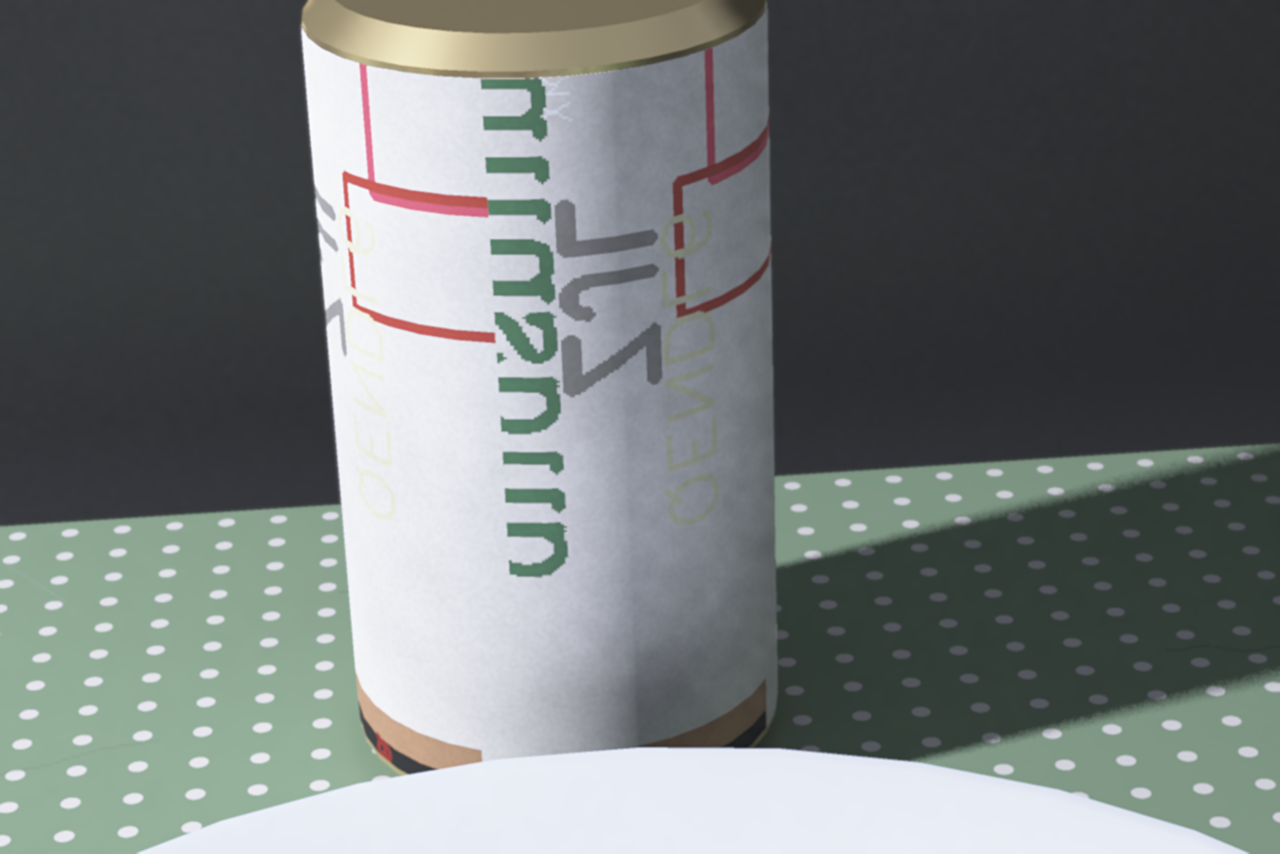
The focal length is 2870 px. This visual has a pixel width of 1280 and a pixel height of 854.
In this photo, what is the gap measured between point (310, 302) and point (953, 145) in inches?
5.09

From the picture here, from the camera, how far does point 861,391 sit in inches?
22.80

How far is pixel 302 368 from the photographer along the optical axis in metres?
0.567

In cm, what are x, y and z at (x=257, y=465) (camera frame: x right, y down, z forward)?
(-7.7, 0.8, 57.5)

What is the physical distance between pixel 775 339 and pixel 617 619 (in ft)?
0.554

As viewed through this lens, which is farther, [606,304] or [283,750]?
[283,750]

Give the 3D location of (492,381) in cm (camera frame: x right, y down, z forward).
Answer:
(-2.0, -0.6, 39.7)

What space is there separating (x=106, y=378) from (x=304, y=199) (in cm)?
5.4

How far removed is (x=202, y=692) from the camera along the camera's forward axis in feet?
1.541

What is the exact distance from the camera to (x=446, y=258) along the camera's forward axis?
391mm

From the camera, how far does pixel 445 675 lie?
0.421 m

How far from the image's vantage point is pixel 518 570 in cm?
40.9

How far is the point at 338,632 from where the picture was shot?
1.598 ft

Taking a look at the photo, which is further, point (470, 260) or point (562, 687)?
point (562, 687)

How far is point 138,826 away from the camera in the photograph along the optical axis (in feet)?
1.420

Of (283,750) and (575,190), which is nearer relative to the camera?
(575,190)

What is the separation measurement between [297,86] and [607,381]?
168mm

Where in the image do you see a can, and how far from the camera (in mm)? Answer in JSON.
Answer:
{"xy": [550, 370], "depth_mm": 396}
